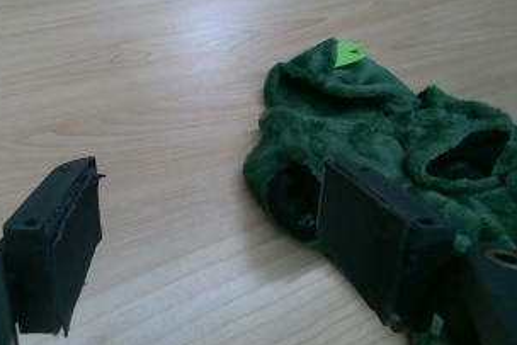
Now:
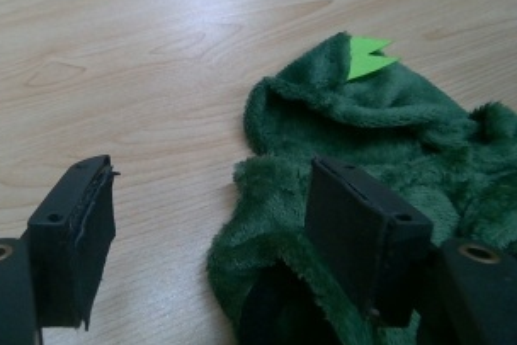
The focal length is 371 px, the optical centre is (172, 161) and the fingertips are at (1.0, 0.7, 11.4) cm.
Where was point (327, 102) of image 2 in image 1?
[320, 80]
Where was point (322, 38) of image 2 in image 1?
[318, 41]
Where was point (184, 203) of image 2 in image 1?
[226, 139]
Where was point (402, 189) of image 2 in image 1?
[368, 134]
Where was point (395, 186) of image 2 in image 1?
[364, 132]
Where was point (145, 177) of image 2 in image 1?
[197, 123]
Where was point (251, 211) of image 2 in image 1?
[271, 139]
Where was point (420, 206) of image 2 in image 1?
[379, 145]
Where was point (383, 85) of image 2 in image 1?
[358, 71]
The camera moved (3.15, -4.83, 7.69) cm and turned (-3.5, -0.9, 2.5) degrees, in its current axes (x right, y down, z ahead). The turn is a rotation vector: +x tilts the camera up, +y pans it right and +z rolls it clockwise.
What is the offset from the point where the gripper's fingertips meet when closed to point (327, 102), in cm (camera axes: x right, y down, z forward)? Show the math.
Match in image 1: (320, 80)
Lens distortion: small
Corrected for the turn = (320, 80) rotated by (3.5, 0.9, -2.5) degrees = (325, 49)
Disparity in y = 49 − 102 = -53 px
Pixels from centre = 49 − 161 = -112 px
Depth = (focal length × move down − pixels from centre × move ahead) ÷ disparity = (371 × (-4.83) − (-112) × 7.69) ÷ (-53) = (-1791.93 − (-861.28)) ÷ (-53) = -930.65 ÷ (-53) = 17.6 cm
Right of the camera = (x − centre x) × depth ÷ focal length = (327 − 172) × 17.6 ÷ 371 = 7.4 cm
Down from the camera = (y − centre y) × depth ÷ focal length = (102 − 161) × 17.6 ÷ 371 = -2.8 cm
Offset = (right, down, depth) − fingertips = (7.4, -2.8, 17.6) − (1.0, 0.7, 11.4) = (6.4, -3.5, 6.2) cm
Between the fingers? no
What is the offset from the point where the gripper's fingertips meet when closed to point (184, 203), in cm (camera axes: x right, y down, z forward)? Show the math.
Match in image 1: (226, 139)
Lens distortion: small
Corrected for the turn = (226, 139) rotated by (3.5, 0.9, -2.5) degrees = (231, 114)
Disparity in y = 114 − 203 = -89 px
Pixels from centre = 114 − 161 = -47 px
Depth = (focal length × move down − pixels from centre × move ahead) ÷ disparity = (371 × (-4.83) − (-47) × 7.69) ÷ (-89) = (-1791.93 − (-361.43)) ÷ (-89) = -1430.5 ÷ (-89) = 16.1 cm
Right of the camera = (x − centre x) × depth ÷ focal length = (184 − 172) × 16.1 ÷ 371 = 0.5 cm
Down from the camera = (y − centre y) × depth ÷ focal length = (203 − 161) × 16.1 ÷ 371 = 1.8 cm
Offset = (right, down, depth) − fingertips = (0.5, 1.8, 16.1) − (1.0, 0.7, 11.4) = (-0.5, 1.1, 4.7) cm
Between the fingers? no
